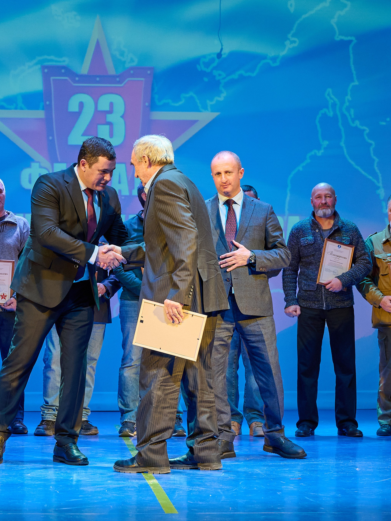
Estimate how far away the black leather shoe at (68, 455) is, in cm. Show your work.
Edge pixels: (52, 457), (87, 458)
Physical size parallel to the image plane ≈ 18.7 cm
Size in the image = √((87 − 52)² + (458 − 457)²) = 35 px
Focal length ≈ 980 px
Distance = focal length × physical size / size in the image = 980 × 18.7 / 35 = 523.6 cm
